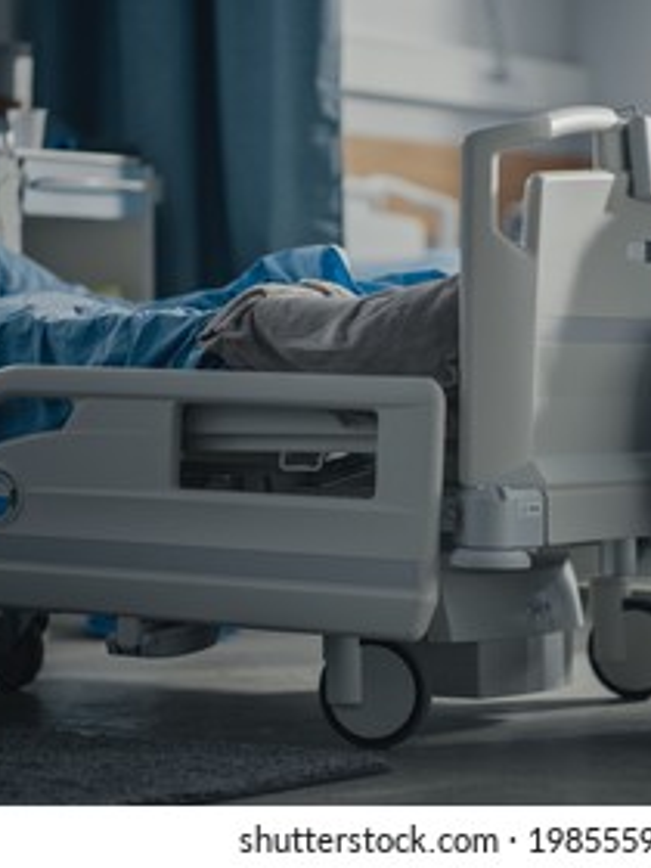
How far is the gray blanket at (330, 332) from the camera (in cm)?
510.7
